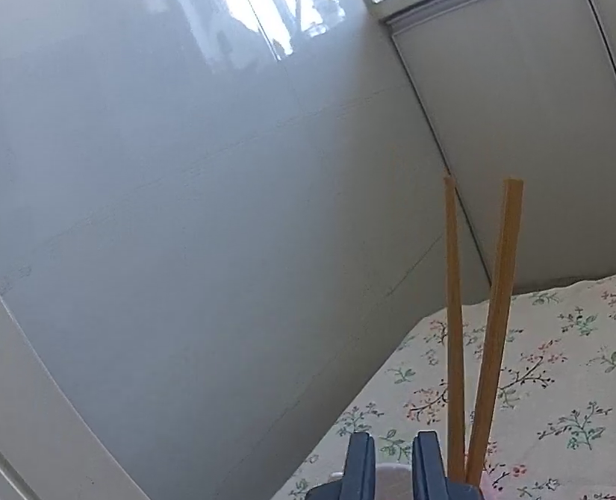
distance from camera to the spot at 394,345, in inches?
approximately 28.1 in
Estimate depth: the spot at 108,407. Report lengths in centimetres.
approximately 38.7 cm
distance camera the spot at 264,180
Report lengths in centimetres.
approximately 58.7 cm
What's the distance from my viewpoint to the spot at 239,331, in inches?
approximately 20.3 in
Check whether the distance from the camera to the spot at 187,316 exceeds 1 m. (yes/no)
no
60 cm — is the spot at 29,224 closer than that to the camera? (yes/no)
yes
